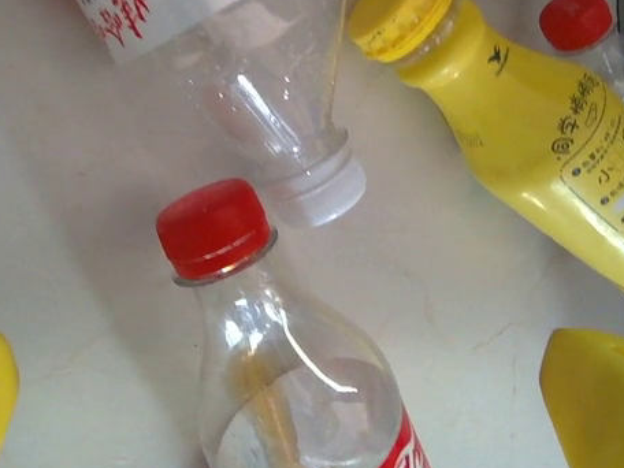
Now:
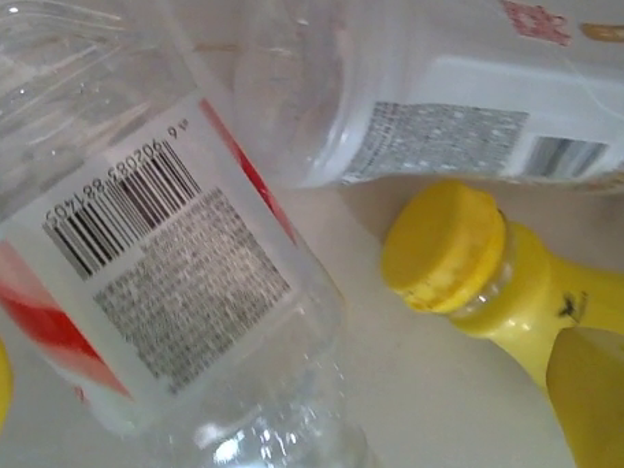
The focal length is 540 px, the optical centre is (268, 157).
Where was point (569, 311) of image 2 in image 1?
[497, 58]
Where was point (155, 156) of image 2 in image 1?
out of view
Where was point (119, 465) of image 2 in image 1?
[130, 156]
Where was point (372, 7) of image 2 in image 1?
out of view
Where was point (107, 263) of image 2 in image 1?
out of view
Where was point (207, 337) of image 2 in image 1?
out of view
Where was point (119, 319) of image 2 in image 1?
out of view
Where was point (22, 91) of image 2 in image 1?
out of view
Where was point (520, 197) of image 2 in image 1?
hidden
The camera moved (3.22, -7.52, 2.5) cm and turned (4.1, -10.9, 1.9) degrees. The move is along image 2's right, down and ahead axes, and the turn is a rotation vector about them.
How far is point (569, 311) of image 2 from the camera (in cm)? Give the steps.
Same point in image 1: (497, 58)
Lens distortion: small
With the camera's turn undone = (497, 58) rotated by (-4.1, 10.9, -1.9) degrees = (624, 79)
Shift in y = 79 - 311 = -232 px
Pixels from centre = 79 - 157 = -78 px
Depth = (focal length · move down - pixels from centre · move ahead) / shift = (540 · (-7.52) - (-78) · 2.5) / (-232) = (-4060.8 - (-195)) / (-232) = -3865.8 / (-232) = 16.7 cm
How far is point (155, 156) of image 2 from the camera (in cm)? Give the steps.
Same point in image 1: out of view, so can't triangulate
Depth ≈ 10.6 cm
